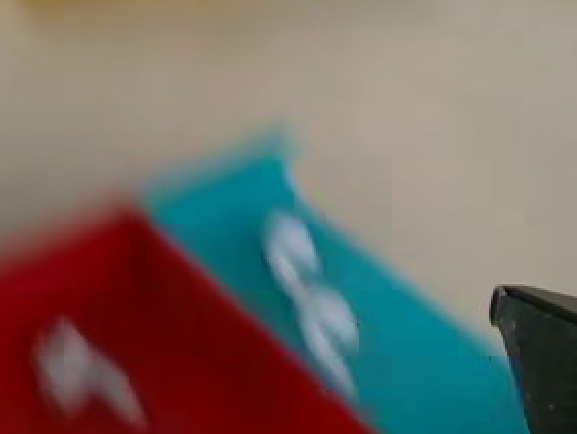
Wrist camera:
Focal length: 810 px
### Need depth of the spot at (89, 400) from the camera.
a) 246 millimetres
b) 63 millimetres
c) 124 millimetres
a

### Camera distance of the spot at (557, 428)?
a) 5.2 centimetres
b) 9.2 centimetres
b

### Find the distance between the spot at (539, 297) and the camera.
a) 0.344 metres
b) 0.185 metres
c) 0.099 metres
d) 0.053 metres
c

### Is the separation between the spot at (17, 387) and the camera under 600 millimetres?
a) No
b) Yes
b

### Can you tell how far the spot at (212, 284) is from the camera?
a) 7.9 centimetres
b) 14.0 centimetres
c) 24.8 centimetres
c

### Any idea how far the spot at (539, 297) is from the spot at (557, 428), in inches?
0.6 inches

